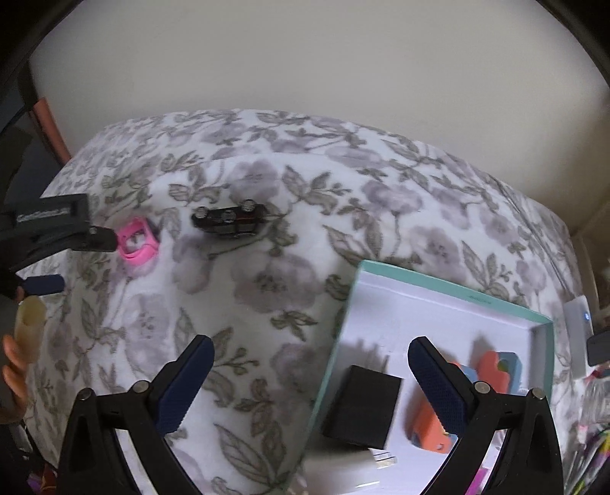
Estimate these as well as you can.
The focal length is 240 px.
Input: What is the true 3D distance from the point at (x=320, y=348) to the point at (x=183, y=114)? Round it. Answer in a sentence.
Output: I'd say 0.51 meters.
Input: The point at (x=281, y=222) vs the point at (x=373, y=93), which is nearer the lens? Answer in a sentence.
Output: The point at (x=281, y=222) is the nearer one.
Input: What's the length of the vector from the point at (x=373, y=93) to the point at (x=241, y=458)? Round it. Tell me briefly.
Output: Best guess: 0.46 meters.
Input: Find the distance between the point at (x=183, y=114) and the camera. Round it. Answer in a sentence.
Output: The point at (x=183, y=114) sits about 0.37 meters away.
